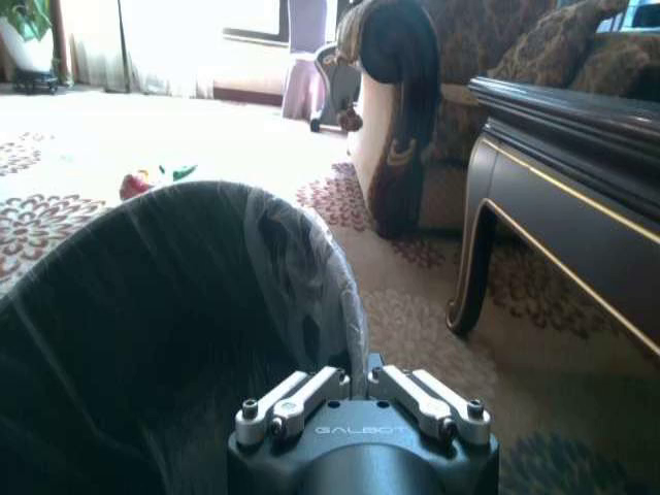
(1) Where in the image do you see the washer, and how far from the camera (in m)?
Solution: Not in this picture
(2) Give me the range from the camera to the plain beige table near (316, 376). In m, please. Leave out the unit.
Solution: Not in this picture
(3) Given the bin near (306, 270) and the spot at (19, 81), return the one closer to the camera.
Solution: bin near (306, 270)
